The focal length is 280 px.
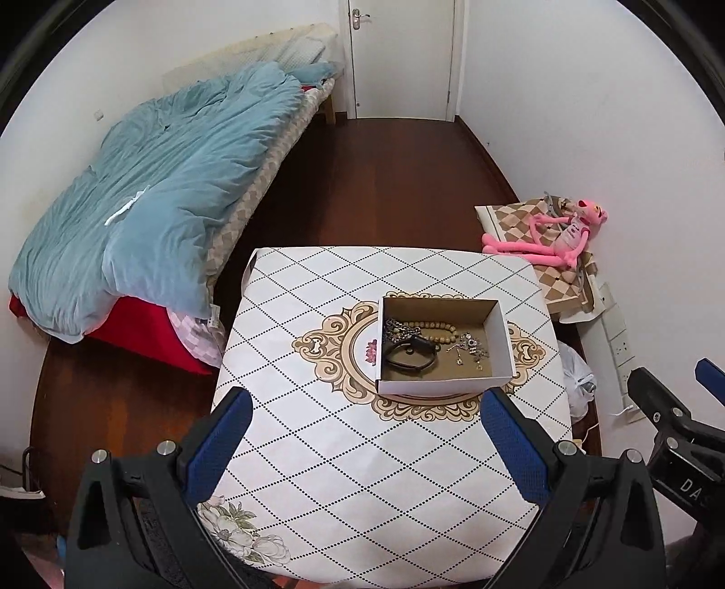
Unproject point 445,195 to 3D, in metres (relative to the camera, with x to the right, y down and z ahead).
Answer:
(0.436, -0.604, 1.371)

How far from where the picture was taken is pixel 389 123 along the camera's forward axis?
6.481 ft

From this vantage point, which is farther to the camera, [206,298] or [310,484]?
[206,298]

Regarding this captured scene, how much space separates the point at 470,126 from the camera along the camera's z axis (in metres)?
1.73

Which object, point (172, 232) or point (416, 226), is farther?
point (416, 226)

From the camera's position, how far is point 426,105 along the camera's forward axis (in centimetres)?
189.6

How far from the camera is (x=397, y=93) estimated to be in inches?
71.40

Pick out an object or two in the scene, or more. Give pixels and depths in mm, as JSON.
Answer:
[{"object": "bed", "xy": [150, 190], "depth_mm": 441}, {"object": "dark wood floor", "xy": [385, 181], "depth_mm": 1450}, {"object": "shallow rectangular cardboard box", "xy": [434, 385], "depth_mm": 334}, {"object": "square table", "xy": [316, 453], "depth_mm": 342}]

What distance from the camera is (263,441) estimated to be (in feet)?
1.15

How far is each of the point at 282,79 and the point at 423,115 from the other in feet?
4.63

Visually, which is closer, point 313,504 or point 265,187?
point 313,504

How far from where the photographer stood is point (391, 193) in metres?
1.38

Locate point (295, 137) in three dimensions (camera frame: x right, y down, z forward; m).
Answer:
(-0.292, -0.720, 0.990)

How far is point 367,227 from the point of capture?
48.73 inches

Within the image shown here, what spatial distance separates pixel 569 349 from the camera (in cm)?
71.7

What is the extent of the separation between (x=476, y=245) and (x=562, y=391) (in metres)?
0.93

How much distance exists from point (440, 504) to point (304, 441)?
0.21m

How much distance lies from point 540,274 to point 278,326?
2.633ft
